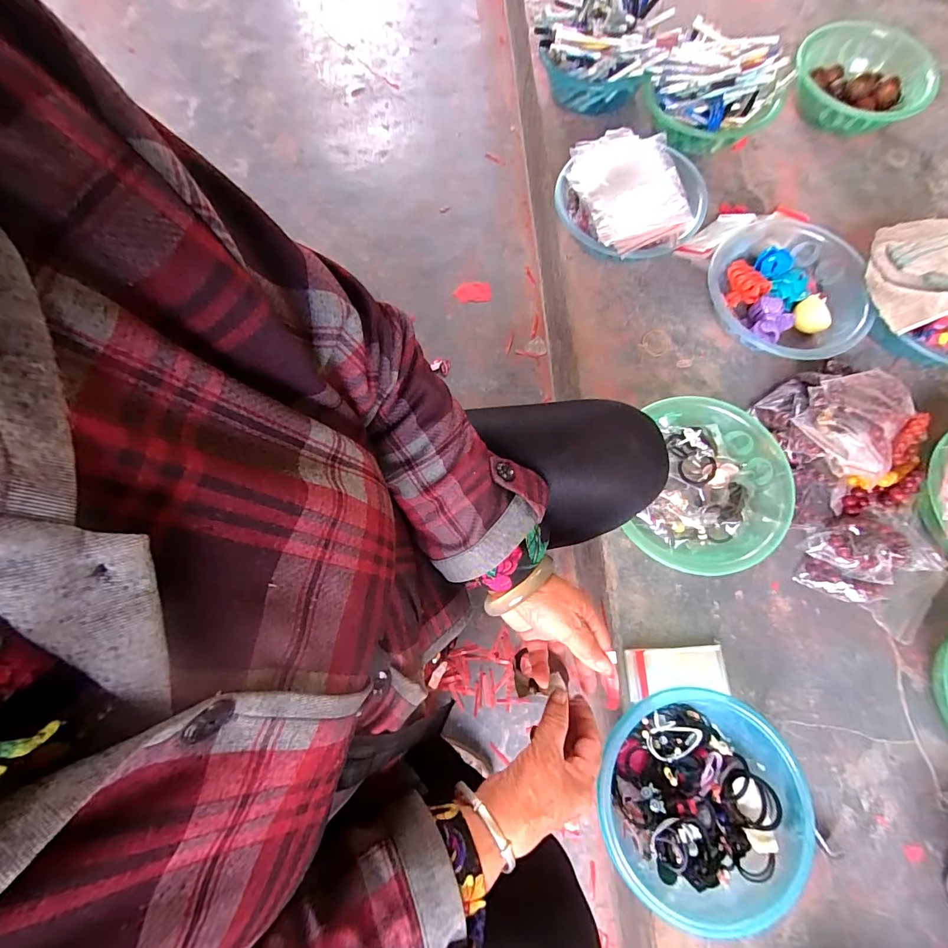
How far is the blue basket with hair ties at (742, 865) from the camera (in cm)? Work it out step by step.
Endpoints: (705, 690), (707, 940)
True size ~ 29.2 cm
Size in the image = sqrt((707 - 705)**2 + (940 - 690)**2) = 250 px
Focal length ~ 420 px
Distance = focal length * true size / size in the image = 420 * 29.2 / 250 = 49.1 cm
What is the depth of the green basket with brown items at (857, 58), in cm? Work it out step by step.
Endpoints: (794, 78), (940, 78)
True size ~ 26.7 cm
Size in the image = 940 - 794 = 146 px
Distance = focal length * true size / size in the image = 420 * 26.7 / 146 = 76.8 cm
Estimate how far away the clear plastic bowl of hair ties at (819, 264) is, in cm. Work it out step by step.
Endpoints: (707, 288), (866, 288)
True size ~ 25.1 cm
Size in the image = 866 - 707 = 159 px
Distance = focal length * true size / size in the image = 420 * 25.1 / 159 = 66.3 cm
